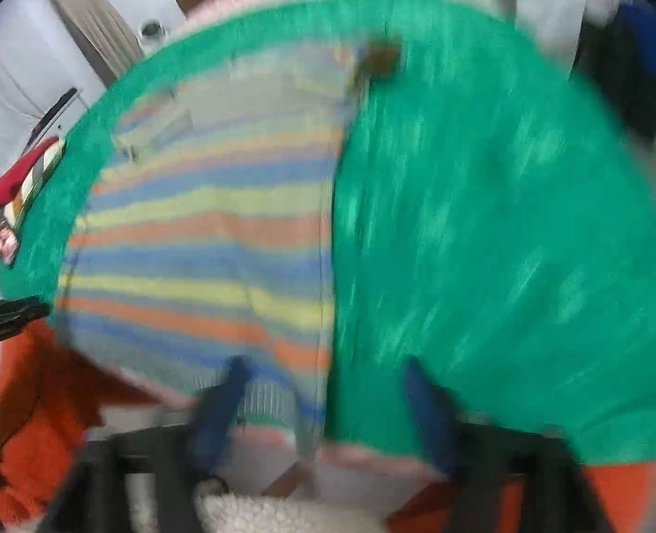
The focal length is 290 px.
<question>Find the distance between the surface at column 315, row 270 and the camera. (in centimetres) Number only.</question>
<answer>19.7</answer>
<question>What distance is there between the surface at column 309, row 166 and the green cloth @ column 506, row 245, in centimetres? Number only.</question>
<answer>17.7</answer>
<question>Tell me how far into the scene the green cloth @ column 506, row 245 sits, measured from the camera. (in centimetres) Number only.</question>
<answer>18.2</answer>
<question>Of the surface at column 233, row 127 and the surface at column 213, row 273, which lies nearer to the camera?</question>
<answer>surface at column 213, row 273</answer>
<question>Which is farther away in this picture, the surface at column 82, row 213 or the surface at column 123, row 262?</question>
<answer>surface at column 82, row 213</answer>
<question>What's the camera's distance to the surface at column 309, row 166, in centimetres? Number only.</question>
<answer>24.6</answer>
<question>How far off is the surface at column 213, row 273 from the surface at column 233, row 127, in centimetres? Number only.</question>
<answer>20.2</answer>
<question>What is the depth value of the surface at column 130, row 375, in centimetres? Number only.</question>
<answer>19.7</answer>
